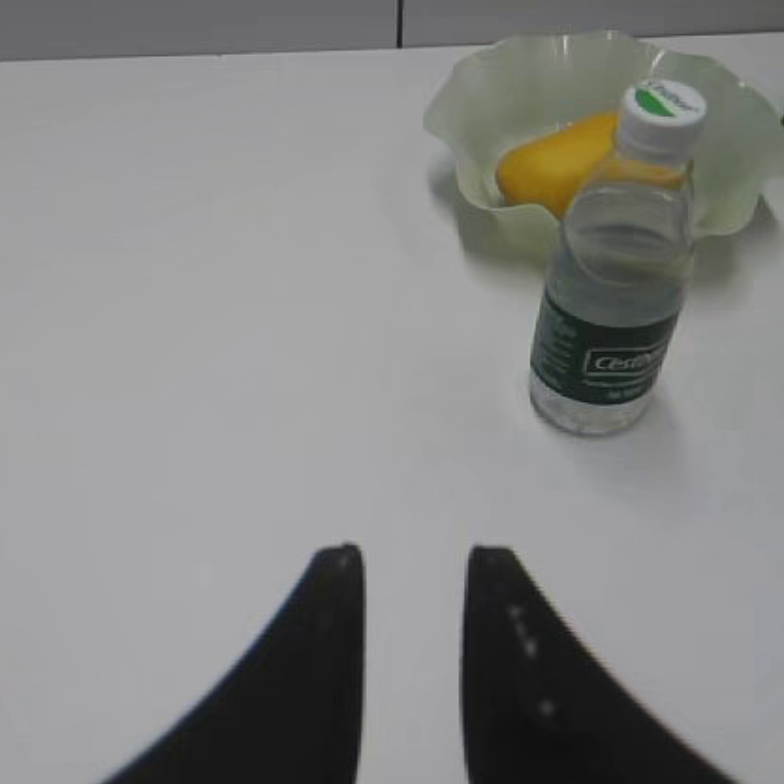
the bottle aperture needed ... 5.5 centimeters.
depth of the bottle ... 37.2 centimeters.
